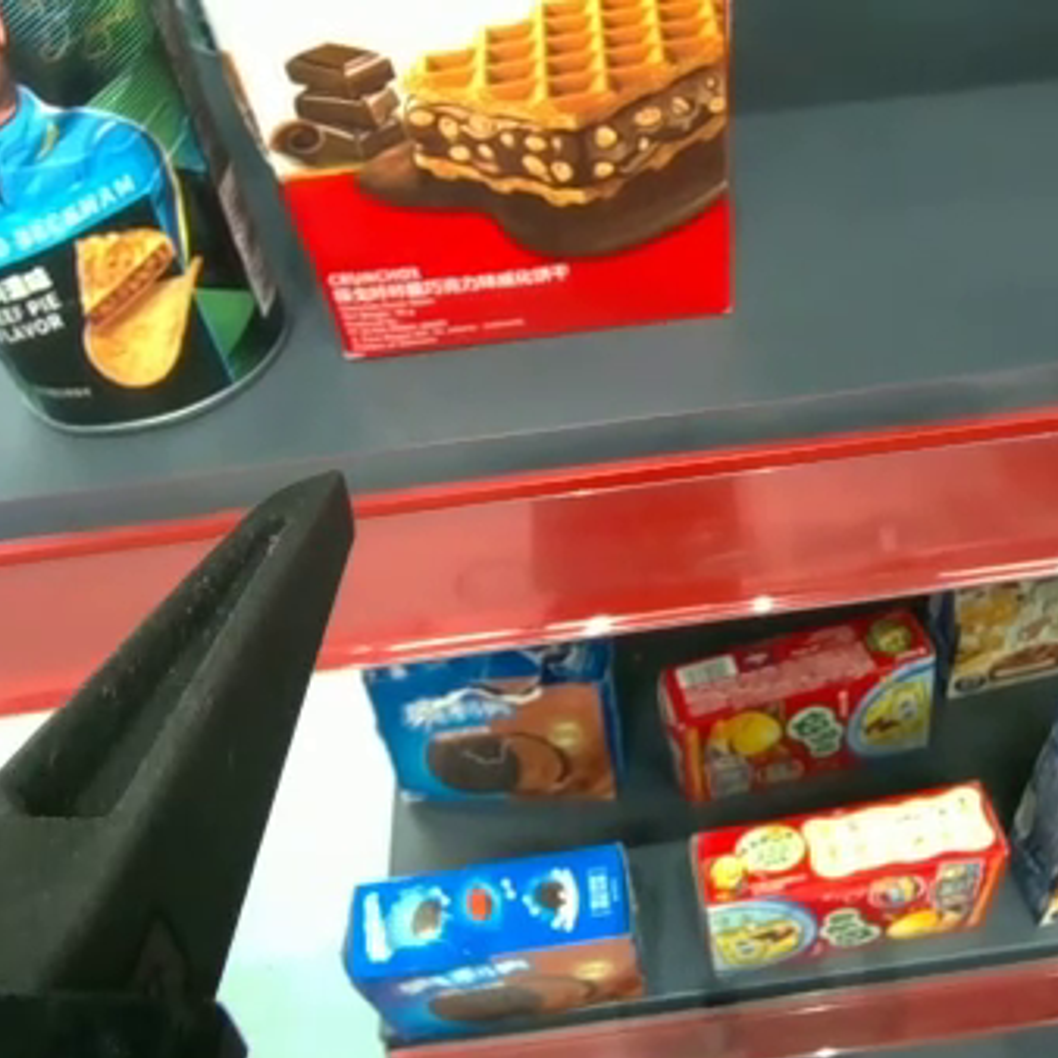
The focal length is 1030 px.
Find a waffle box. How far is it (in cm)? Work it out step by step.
Pixel: (496, 129)
Edge pixels: (280, 178), (727, 178)
Size in pixels = 727 - 280 = 447 px
True size: about 9.5 cm
Depth = focal length * true size / size in pixels = 1030 * 9.5 / 447 = 21.9 cm
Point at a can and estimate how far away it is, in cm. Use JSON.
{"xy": [1, 111], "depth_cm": 19.2}
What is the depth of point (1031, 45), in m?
0.316
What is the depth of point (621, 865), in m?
0.496
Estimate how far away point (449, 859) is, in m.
0.590
